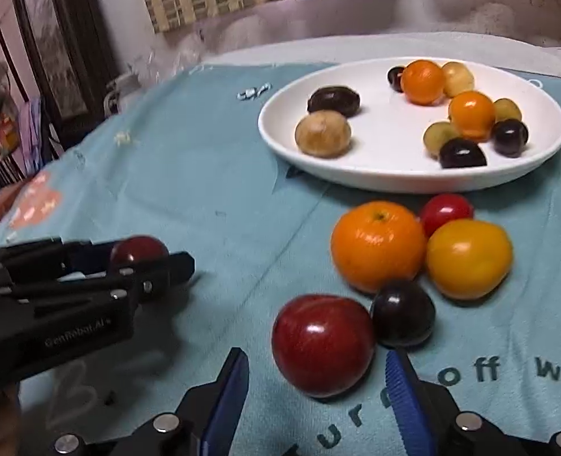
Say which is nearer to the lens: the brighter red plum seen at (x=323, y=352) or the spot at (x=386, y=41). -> The brighter red plum seen at (x=323, y=352)
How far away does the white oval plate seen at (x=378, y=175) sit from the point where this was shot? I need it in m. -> Around 0.182 metres
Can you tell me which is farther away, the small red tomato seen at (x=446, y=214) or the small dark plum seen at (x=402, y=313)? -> The small red tomato
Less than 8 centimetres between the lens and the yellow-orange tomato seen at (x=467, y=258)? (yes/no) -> No
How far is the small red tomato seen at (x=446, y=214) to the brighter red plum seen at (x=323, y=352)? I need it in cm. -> Around 10.0 centimetres
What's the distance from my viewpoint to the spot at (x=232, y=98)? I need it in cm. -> Around 44.6 centimetres
